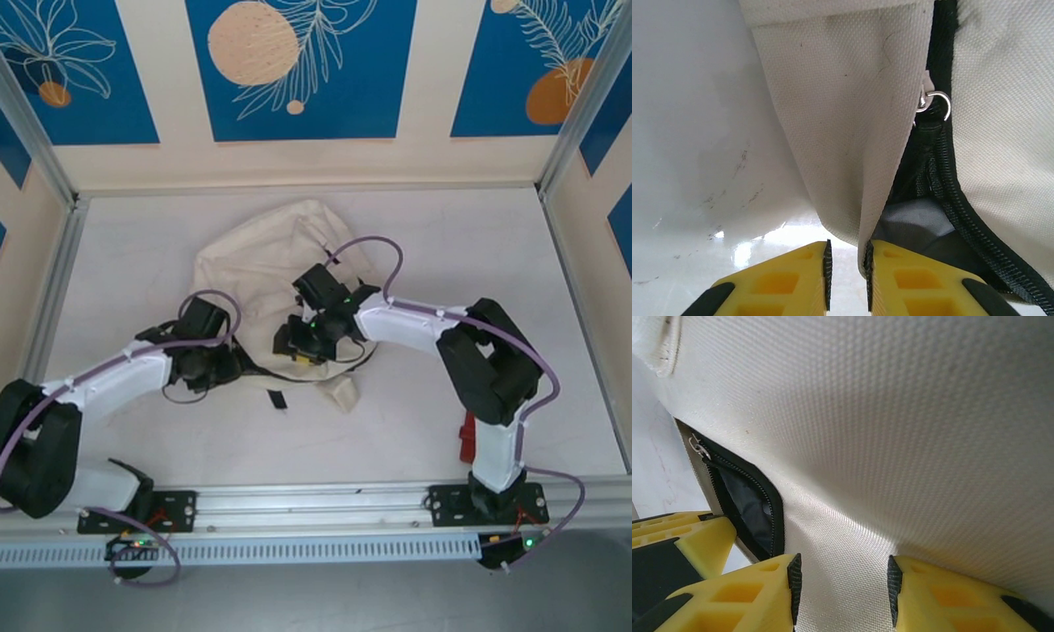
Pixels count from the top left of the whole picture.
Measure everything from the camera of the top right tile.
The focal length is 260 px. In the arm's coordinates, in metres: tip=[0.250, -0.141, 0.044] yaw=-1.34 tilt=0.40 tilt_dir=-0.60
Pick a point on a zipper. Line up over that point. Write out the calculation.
Zipper: at (947, 197)
Where the gripper would land: (838, 235)
Error right in the picture ~ 0.039 m
Error up in the picture ~ 0.018 m
Picture right, in the arm's axes = (cos(yaw), sin(yaw)) = (cos(-1.34), sin(-1.34)) = (0.229, -0.973)
Picture up, in the arm's axes = (-sin(yaw), cos(yaw)) = (0.973, 0.229)
Move = error right * picture right + error up * picture up = 0.039 * (0.229, -0.973) + 0.018 * (0.973, 0.229) = (0.026, -0.034) m
Goal = tip + move = (0.250, -0.141) + (0.026, -0.034) = (0.276, -0.175) m
Length of the move = sqrt(0.026**2 + (-0.034)**2) = 0.043 m
Lined up before moving (within 0.02 m)? 0.043 >= 0.02, so no
